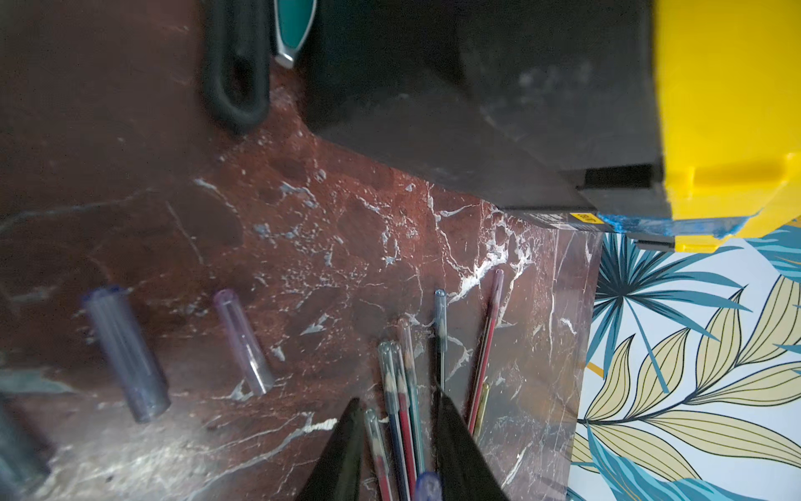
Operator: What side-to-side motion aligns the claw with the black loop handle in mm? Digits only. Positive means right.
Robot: -63
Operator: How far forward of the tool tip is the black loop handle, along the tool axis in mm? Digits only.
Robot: 65
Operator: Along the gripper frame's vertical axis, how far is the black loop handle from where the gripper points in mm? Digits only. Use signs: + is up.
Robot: 99
